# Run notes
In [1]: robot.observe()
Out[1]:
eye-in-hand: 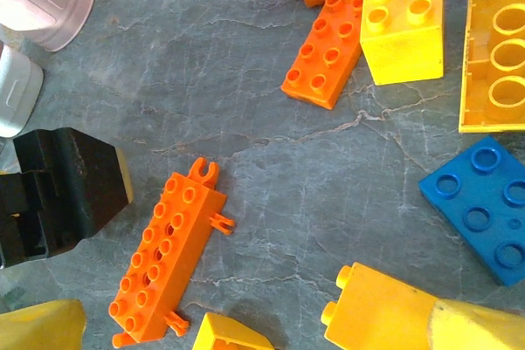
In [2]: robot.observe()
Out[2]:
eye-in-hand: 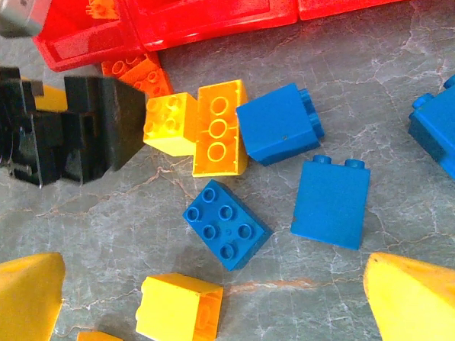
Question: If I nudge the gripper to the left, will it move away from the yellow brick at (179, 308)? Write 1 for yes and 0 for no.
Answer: 0

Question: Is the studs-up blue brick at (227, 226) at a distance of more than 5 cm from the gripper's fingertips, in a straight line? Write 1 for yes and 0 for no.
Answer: 1

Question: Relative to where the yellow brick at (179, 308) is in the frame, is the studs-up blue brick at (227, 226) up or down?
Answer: up

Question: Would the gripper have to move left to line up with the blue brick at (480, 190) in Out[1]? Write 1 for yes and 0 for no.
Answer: 0

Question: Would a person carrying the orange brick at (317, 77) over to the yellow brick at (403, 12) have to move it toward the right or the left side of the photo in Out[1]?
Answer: right

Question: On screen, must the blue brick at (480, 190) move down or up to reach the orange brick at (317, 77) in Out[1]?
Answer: up

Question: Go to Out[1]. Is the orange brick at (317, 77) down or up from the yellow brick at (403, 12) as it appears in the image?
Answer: down

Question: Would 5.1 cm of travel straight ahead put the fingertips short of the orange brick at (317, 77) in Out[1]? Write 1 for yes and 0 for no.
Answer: 1

